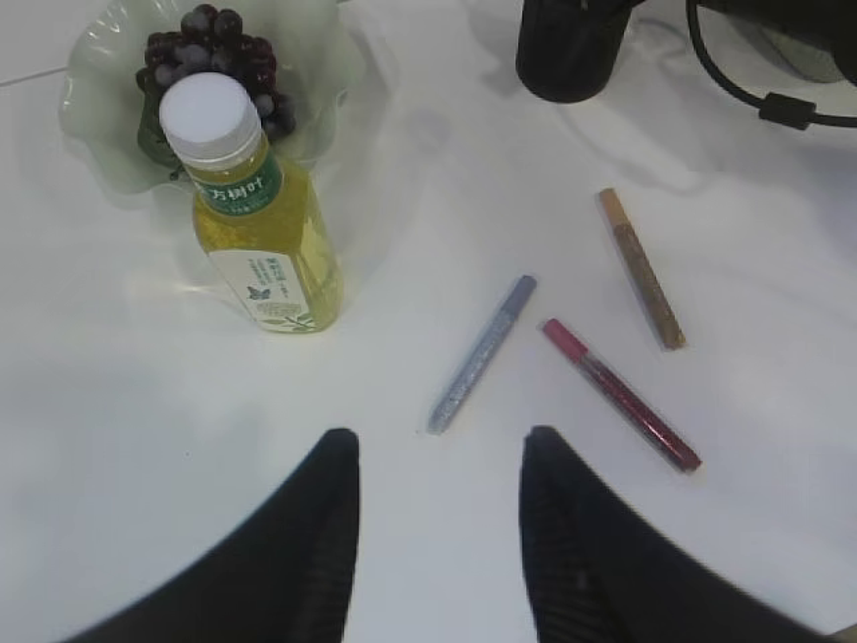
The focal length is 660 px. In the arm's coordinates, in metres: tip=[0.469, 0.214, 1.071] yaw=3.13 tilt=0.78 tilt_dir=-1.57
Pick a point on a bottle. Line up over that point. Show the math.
Bottle: pixel (256, 221)
Where the gripper would land: (437, 554)
Offset right in the picture ≈ -0.094 m
Offset up in the picture ≈ 0.151 m
Picture right, in the arm's axes = (cos(yaw), sin(yaw)) = (cos(3.13), sin(3.13)) = (-1.000, 0.012)
Picture up, in the arm's axes = (-sin(yaw), cos(yaw)) = (-0.012, -1.000)
Move = offset right × picture right + offset up × picture up = -0.094 × (-1.000, 0.012) + 0.151 × (-0.012, -1.000) = (0.092, -0.152) m
New position = tip + move = (0.469, 0.214) + (0.092, -0.152) = (0.561, 0.062) m
Distance to move = √(0.092² + (-0.152)²) = 0.178 m
Lined up already (within 0.02 m)? 0.178 ≥ 0.02, so no
